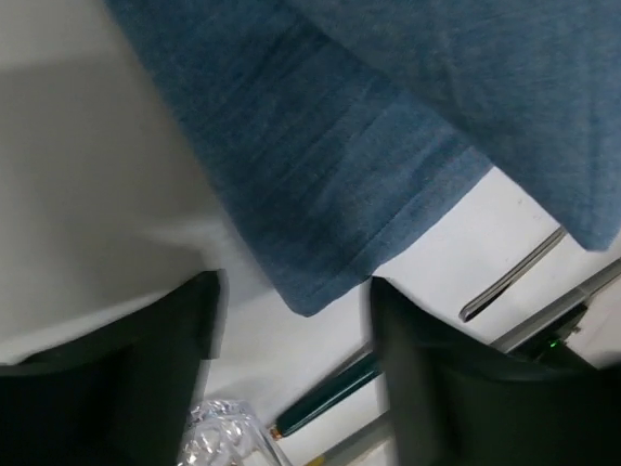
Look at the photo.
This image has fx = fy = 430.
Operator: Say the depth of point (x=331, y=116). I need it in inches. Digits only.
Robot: 5.1
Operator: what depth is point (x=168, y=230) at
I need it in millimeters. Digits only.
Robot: 127
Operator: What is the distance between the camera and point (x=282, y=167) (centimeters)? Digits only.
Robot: 12.9
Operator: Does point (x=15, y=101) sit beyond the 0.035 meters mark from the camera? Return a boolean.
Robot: true
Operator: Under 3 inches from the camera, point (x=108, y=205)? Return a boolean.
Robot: false
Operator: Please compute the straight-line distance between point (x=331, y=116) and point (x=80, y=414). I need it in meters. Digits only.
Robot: 0.099
